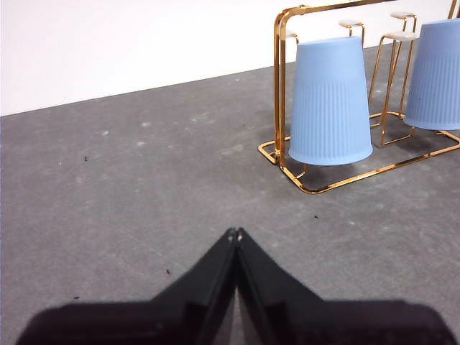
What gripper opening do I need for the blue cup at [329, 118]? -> about 67 millimetres
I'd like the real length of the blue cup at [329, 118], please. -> about 109 millimetres
